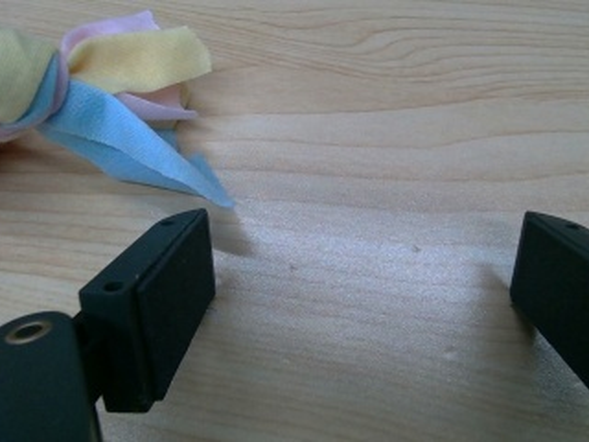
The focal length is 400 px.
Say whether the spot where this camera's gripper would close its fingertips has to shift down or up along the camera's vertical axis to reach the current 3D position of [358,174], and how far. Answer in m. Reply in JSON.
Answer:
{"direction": "up", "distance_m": 0.020}

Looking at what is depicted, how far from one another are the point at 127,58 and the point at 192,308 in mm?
73

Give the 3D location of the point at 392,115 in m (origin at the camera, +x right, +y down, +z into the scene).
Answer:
(0.032, -0.034, 0.126)

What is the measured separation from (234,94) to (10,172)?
0.070 metres

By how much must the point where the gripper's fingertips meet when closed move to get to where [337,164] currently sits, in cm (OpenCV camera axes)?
(-0.6, -2.3, 0.7)

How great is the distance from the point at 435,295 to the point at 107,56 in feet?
0.345

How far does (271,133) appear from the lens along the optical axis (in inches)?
4.95

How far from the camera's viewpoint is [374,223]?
109mm

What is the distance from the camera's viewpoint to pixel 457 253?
0.103 metres

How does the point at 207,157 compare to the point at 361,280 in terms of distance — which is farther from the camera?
the point at 207,157

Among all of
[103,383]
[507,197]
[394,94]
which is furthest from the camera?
[394,94]

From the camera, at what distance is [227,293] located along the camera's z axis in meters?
0.103

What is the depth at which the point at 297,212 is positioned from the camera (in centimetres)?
11.2

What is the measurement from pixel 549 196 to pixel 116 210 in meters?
0.123

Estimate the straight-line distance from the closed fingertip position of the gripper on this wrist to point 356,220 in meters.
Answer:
0.007

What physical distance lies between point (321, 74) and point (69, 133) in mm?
78

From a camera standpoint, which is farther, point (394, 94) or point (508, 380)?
point (394, 94)

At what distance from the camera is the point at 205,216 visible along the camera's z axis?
87 mm

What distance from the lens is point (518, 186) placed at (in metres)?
0.110

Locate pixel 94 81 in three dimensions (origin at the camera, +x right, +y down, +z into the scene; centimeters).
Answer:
(-5.0, -3.5, 10.5)

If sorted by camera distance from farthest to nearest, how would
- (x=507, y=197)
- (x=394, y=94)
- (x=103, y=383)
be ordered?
(x=394, y=94) > (x=507, y=197) > (x=103, y=383)

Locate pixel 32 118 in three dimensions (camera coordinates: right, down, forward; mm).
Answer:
(-60, -24, 97)

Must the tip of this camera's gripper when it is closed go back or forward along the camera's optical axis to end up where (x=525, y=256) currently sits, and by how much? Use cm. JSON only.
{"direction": "back", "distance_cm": 3.1}

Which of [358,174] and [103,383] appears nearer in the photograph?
[103,383]

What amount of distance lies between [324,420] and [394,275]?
0.038 meters

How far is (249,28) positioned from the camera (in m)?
0.149

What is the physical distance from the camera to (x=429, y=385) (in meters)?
0.089
